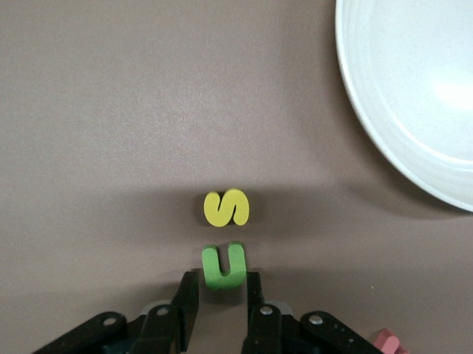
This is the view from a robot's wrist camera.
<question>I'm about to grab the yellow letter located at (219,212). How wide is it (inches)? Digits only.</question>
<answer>0.7</answer>
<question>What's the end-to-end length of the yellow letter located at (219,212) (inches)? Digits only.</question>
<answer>0.9</answer>
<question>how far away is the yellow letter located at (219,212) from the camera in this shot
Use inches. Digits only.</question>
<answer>6.1</answer>
